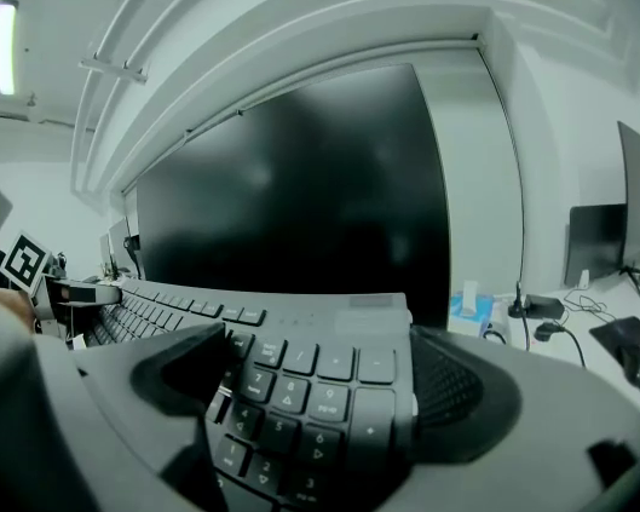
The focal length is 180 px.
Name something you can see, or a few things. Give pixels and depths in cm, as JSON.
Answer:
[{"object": "keyboard", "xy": [283, 327], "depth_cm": 9.9}]

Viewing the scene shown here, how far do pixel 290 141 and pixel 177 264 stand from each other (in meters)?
0.27

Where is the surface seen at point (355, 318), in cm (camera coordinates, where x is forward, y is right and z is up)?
(9.7, 1.9, -3.4)

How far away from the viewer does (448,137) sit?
0.56 meters

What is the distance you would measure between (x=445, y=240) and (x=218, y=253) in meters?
0.27

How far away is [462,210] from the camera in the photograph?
2.001 ft

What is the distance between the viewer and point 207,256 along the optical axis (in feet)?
0.78

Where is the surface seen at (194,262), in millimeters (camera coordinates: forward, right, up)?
(250, -194, -13)

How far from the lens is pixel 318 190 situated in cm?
17.5

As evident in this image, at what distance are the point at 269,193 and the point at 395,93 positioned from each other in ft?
0.56

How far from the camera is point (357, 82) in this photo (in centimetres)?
14.1

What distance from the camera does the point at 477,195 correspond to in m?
0.57

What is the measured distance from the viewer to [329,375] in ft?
0.24

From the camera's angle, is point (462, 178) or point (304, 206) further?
point (462, 178)

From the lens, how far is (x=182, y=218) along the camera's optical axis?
0.24 metres

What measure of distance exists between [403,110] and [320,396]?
0.22m

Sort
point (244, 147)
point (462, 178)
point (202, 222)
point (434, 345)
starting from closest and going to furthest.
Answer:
point (434, 345) → point (244, 147) → point (202, 222) → point (462, 178)
